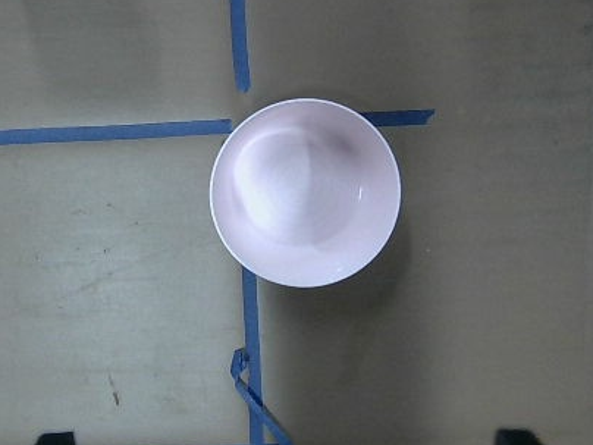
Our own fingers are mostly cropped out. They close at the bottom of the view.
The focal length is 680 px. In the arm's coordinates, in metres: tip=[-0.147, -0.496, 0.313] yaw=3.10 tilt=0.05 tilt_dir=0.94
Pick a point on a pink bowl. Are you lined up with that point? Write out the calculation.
Pink bowl: pixel (306, 191)
Spot straight below the gripper: (267, 209)
Offset right in the picture ≈ 0.027 m
Offset up in the picture ≈ 0.012 m
Picture right, in the arm's axes = (cos(yaw), sin(yaw)) = (cos(3.10), sin(3.10)) = (-0.999, 0.042)
Picture up, in the arm's axes = (-sin(yaw), cos(yaw)) = (-0.042, -0.999)
Move = offset right · picture right + offset up · picture up = 0.027 · (-0.999, 0.042) + 0.012 · (-0.042, -0.999) = (-0.027, -0.011) m
Target = tip + move = (-0.147, -0.496) + (-0.027, -0.011) = (-0.174, -0.507) m
Length of the move = √((-0.027)² + (-0.011)²) = 0.029 m
Lined up (within 0.02 m)? 0.029 ≥ 0.02, so no
